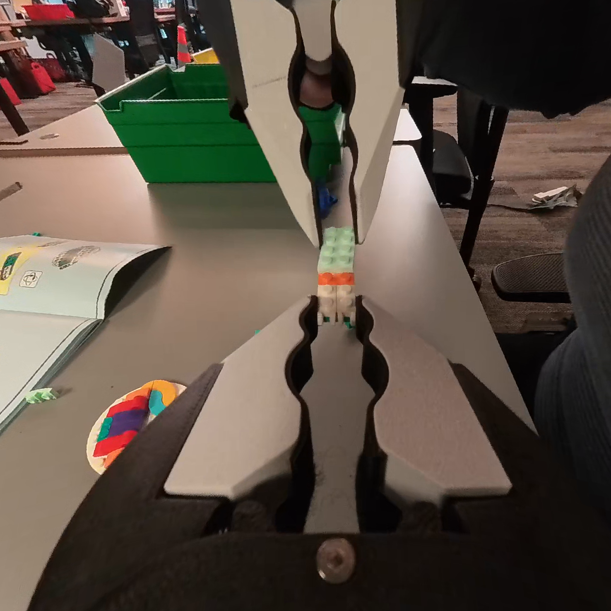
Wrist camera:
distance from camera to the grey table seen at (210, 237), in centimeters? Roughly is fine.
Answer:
39
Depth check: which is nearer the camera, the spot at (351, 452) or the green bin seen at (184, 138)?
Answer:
spot at (351, 452)
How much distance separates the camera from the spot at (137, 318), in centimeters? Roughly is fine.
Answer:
29
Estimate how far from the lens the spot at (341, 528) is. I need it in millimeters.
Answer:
154
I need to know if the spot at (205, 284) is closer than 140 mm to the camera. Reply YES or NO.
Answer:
NO
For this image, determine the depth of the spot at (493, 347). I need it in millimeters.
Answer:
227
